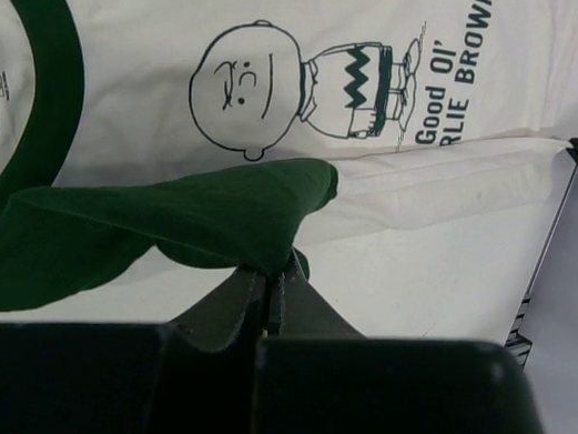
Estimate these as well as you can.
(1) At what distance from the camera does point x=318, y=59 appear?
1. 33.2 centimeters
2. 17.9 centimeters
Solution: 1
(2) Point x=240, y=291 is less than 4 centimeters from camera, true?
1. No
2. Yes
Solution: 1
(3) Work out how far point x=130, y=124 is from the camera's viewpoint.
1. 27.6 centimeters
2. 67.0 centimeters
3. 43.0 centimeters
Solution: 1
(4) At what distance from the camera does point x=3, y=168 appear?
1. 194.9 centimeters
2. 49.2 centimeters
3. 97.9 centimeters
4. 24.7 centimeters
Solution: 4
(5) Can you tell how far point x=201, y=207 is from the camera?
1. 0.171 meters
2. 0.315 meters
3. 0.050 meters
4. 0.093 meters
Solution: 1
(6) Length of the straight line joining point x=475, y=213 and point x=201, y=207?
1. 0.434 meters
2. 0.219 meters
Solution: 1
